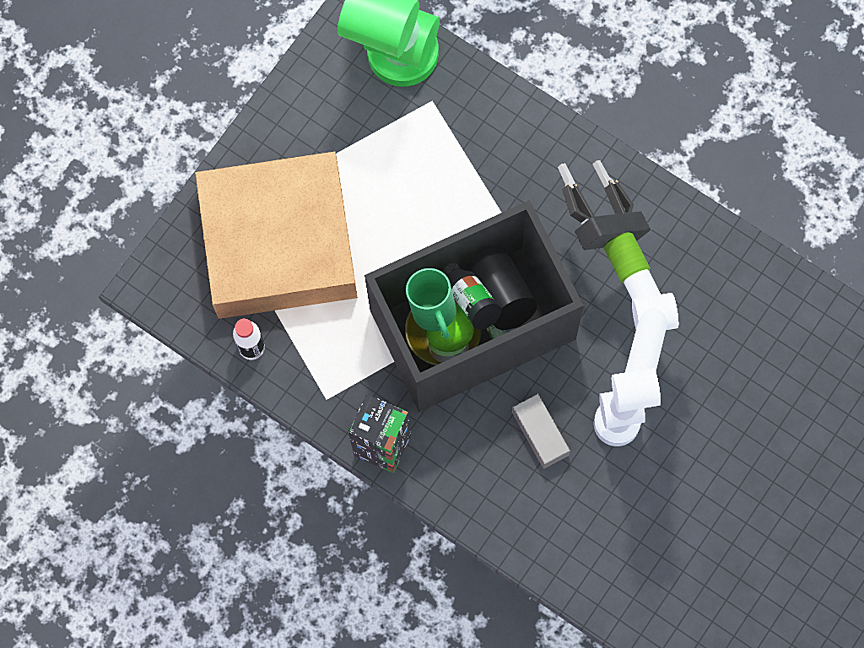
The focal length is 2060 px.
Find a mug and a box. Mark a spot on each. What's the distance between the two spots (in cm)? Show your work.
Mug: pixel (504, 286), depth ≈ 340.7 cm
Box: pixel (380, 433), depth ≈ 332.3 cm
Offset in the image plane ≈ 31.3 cm
Depth offset = 340.7 - 332.3 = 8.4 cm
Straight-line distance = sqrt(offset in the image plane^2 + depth offset^2) = sqrt(31.3^2 + 8.4^2) = 32.4 cm
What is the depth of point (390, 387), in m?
3.54
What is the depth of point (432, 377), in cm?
333.1
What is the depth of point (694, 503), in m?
3.48
